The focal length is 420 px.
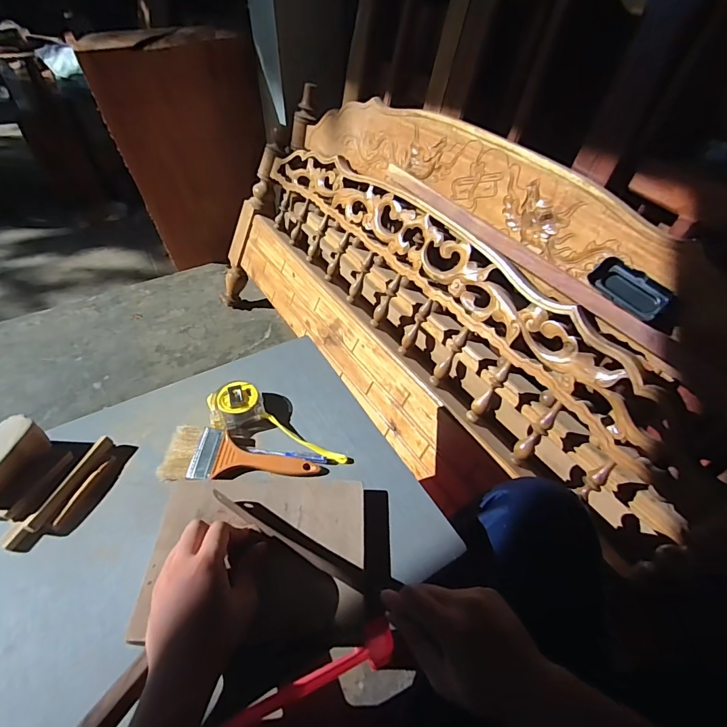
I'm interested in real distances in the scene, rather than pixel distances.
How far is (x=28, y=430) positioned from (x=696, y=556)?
0.852 m

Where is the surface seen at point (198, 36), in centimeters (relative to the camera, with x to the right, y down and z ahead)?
(-49.7, -98.2, 126.2)

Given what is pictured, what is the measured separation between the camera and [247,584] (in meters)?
0.378

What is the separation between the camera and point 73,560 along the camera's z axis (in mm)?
450

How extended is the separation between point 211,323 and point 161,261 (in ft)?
2.964

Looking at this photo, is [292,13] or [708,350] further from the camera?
[292,13]

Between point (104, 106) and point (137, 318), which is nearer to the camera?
point (104, 106)

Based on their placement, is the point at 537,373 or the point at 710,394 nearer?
the point at 710,394

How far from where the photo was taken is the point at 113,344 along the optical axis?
1426mm

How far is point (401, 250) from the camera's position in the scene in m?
0.914

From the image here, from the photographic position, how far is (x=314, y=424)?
0.573 m

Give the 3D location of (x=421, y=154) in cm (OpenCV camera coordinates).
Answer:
(12.4, -44.6, 89.5)

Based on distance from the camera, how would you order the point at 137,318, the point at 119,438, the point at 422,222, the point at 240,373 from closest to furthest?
the point at 119,438
the point at 240,373
the point at 422,222
the point at 137,318

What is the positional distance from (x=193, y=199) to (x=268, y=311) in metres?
0.516

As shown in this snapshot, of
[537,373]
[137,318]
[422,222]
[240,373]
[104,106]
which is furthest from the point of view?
[137,318]

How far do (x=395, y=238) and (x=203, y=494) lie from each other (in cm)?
66.9

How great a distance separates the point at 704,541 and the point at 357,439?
46.9 centimetres

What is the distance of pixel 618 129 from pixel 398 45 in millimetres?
593

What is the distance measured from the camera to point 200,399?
59.1 centimetres

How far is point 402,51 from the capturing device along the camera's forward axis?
95.9cm

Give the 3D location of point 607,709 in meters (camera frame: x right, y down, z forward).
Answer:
(0.207, 0.294, 0.357)

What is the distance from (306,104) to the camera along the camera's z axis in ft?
3.954

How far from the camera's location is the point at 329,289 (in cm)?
109.0
